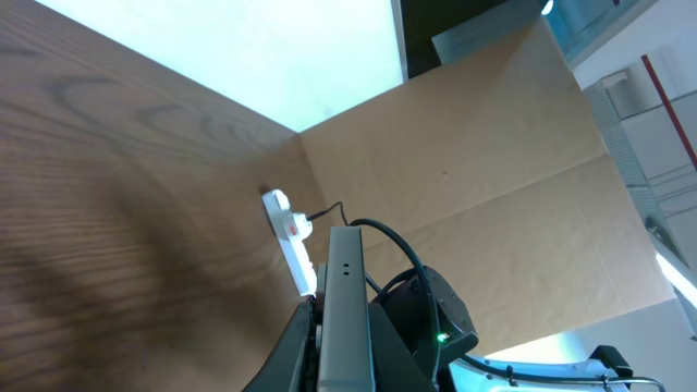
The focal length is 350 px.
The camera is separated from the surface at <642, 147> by 273.7 cm.
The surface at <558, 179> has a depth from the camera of 94.3 cm.
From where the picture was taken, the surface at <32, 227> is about 26.0 cm away.
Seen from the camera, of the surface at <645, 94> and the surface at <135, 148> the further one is the surface at <645, 94>.
